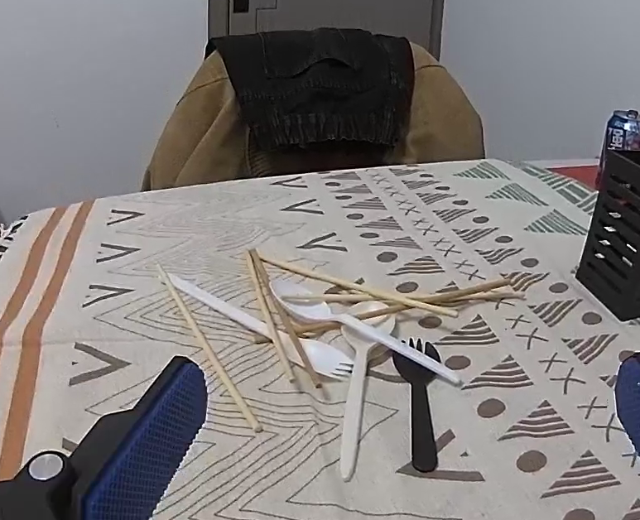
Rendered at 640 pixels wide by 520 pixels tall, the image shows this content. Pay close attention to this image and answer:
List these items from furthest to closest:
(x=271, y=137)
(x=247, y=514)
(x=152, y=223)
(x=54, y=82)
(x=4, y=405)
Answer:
(x=54, y=82) > (x=271, y=137) > (x=152, y=223) > (x=4, y=405) > (x=247, y=514)

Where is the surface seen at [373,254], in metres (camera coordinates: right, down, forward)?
(0.048, -0.005, 0.455)

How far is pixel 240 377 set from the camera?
0.32 meters

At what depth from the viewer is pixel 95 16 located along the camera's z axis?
1454mm

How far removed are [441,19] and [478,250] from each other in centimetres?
165.4

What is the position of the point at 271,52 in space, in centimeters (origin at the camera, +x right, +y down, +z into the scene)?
(-8.0, -31.0, 72.7)

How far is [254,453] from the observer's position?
26.8cm

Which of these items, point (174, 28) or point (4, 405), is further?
point (174, 28)

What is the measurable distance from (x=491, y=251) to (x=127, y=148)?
5.134 feet

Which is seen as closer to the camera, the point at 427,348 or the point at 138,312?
the point at 427,348

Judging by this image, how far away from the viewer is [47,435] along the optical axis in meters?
0.27

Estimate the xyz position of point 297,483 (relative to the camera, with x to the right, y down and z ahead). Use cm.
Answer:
(-1.5, 11.7, 25.1)

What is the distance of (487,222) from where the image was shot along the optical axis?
1.681 ft

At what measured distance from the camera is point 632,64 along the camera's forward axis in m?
0.98

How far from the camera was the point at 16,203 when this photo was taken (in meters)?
1.66

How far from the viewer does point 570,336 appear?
0.35 metres

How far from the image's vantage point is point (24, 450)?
25.6cm

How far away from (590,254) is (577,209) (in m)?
0.17

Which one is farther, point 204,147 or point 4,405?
point 204,147

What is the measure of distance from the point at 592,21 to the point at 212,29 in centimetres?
121.3

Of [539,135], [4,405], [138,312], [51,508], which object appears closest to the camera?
[51,508]

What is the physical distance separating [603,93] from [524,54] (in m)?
0.36

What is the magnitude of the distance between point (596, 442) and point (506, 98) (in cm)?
147.0
